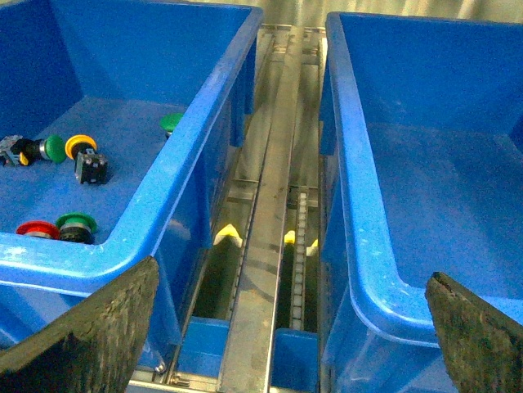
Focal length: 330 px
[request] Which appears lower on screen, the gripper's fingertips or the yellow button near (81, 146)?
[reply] the gripper's fingertips
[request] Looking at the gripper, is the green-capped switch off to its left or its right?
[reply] left
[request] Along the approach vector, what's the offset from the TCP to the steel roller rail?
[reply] approx. 245 mm
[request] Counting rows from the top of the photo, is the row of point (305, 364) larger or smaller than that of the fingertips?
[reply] larger
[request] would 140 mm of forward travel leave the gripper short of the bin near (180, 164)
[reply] no
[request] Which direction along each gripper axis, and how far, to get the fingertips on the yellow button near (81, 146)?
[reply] left: 249 mm, down: 83 mm and forward: 335 mm
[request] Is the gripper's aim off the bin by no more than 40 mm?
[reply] no
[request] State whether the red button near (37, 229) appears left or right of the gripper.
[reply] left
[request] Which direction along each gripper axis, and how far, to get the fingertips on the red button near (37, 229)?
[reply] left: 232 mm, down: 115 mm and forward: 188 mm
